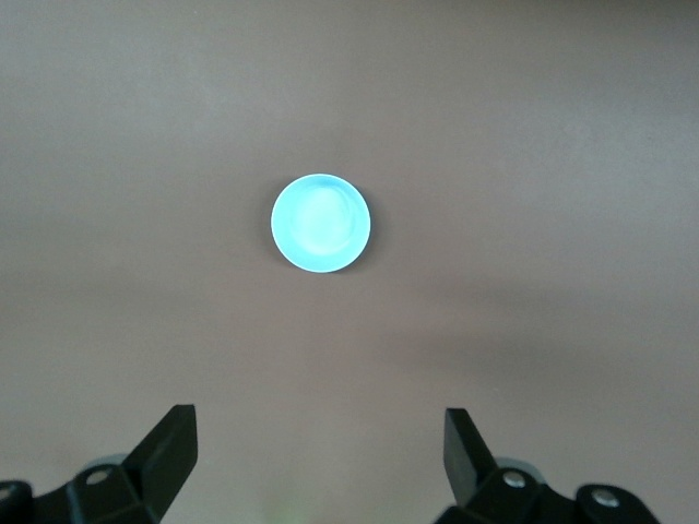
Prompt: From fingertips to the blue bowl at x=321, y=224, what's the distance? Round it. Reply in plain English.
Response: 0.40 metres from the fingertips.

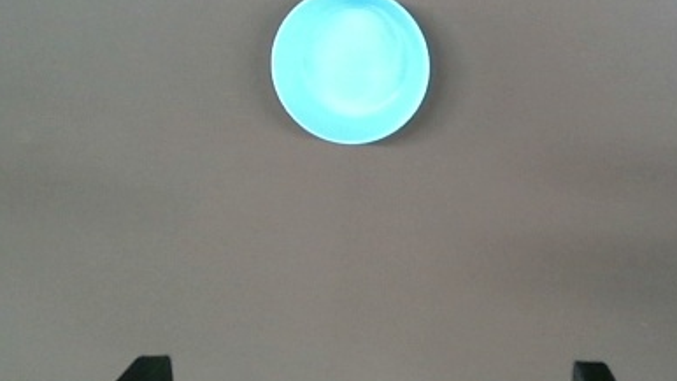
Prompt: From fingertips to the blue bowl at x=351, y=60, what's the distance? Round it. Reply in plain English.
Response: 0.41 metres from the fingertips.

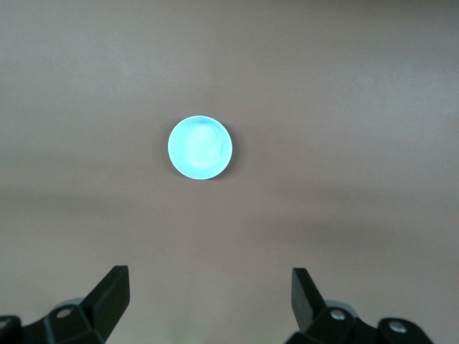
Prompt: From fingertips to the blue bowl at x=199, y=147, what's the distance? Round it. Reply in plain English.
Response: 0.41 metres from the fingertips.

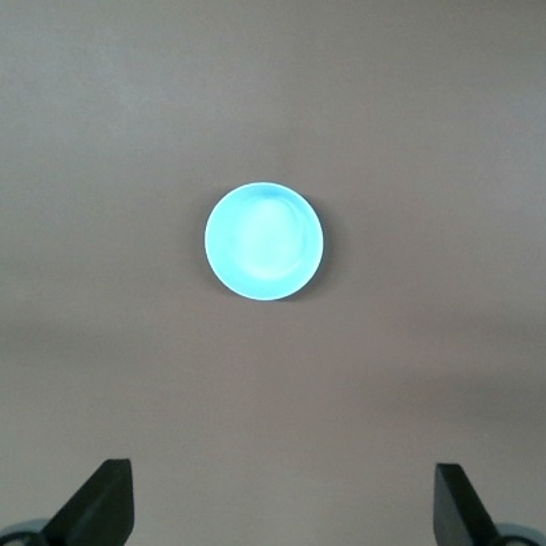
Prompt: From fingertips to the blue bowl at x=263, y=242, what's the distance? Round it. Reply in plain English.
Response: 0.41 metres from the fingertips.

